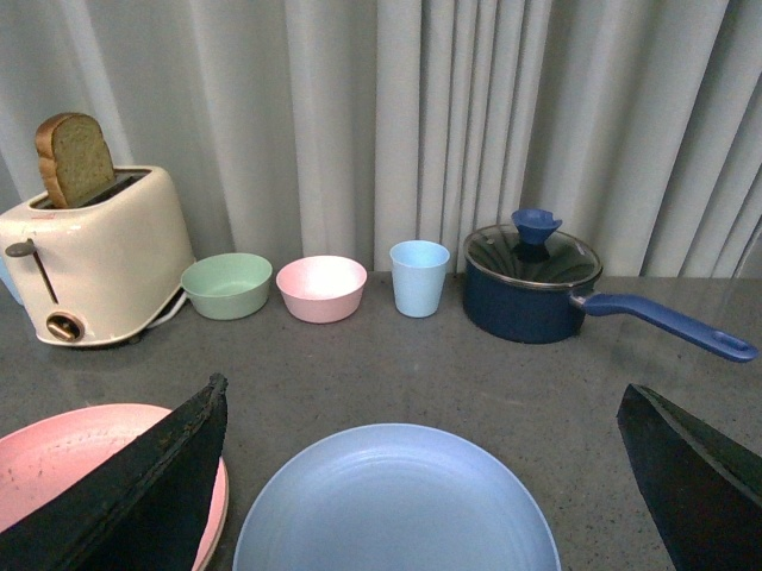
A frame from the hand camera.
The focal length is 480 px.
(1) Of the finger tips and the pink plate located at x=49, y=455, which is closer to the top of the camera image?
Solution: the finger tips
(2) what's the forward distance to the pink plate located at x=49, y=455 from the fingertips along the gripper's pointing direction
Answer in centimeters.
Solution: 20.0 centimeters
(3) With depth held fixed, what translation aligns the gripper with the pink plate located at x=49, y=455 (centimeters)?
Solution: 29.3 centimeters left, then 25.3 centimeters down
